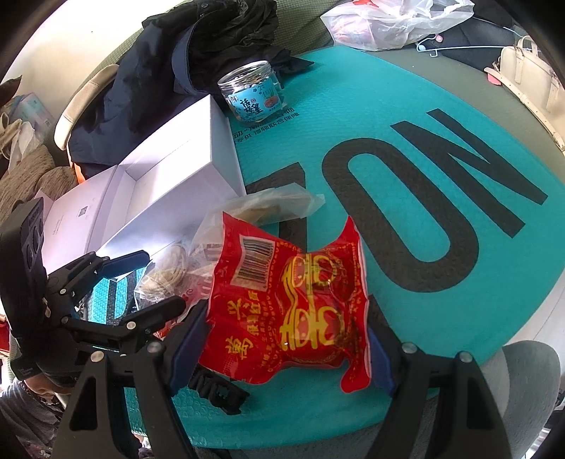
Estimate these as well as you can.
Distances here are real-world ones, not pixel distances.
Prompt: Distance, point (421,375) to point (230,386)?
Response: ~11.2 cm

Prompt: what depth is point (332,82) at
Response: ~27.7 cm

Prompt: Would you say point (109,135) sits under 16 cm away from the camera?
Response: no

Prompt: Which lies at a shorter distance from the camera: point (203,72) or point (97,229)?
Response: point (97,229)

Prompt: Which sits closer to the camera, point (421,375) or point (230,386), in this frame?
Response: point (421,375)

